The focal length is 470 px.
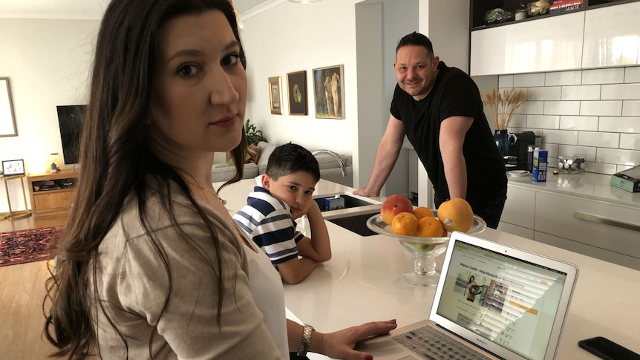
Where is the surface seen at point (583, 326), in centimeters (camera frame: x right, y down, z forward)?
(60, 34, 107)

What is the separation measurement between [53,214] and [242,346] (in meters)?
6.94

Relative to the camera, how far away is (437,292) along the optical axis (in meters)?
1.09

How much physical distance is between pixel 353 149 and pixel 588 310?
3.54 metres

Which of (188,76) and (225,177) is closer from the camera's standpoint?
(188,76)

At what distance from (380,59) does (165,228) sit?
412 centimetres

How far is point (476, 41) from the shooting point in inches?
135

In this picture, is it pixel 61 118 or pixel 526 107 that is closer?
pixel 526 107

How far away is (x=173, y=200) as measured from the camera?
569mm

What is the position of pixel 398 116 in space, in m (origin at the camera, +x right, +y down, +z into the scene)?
(0.41, -0.33, 2.41)

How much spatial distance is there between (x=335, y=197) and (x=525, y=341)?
1630 mm

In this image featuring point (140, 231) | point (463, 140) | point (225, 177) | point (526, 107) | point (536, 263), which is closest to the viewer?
point (140, 231)

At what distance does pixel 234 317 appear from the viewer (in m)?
0.56

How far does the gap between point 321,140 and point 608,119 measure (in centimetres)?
298

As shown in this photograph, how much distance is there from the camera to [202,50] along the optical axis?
599 millimetres

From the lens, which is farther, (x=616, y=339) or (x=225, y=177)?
(x=225, y=177)

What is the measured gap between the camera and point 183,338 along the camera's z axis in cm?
54

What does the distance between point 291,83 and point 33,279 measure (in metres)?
3.39

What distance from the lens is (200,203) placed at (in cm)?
60

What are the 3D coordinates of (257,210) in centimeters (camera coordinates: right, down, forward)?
(-18, 9, 135)

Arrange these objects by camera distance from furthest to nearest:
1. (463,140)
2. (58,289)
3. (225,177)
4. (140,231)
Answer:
(225,177)
(463,140)
(58,289)
(140,231)

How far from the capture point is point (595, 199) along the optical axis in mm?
2520

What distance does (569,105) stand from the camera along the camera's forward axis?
3127mm
